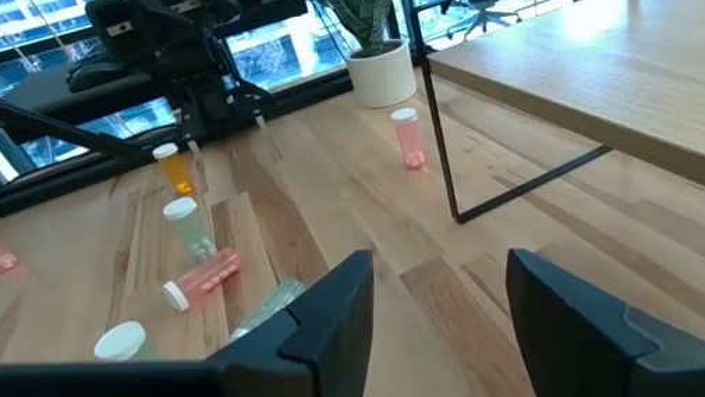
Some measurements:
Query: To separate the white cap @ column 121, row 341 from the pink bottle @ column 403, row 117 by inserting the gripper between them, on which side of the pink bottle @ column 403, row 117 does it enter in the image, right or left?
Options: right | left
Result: left
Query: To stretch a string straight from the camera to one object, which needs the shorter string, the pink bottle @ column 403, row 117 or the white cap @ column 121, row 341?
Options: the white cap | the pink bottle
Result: the white cap
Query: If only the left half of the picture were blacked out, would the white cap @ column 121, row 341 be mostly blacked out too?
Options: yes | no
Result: yes
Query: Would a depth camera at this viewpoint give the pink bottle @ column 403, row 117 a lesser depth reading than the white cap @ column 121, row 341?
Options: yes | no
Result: no
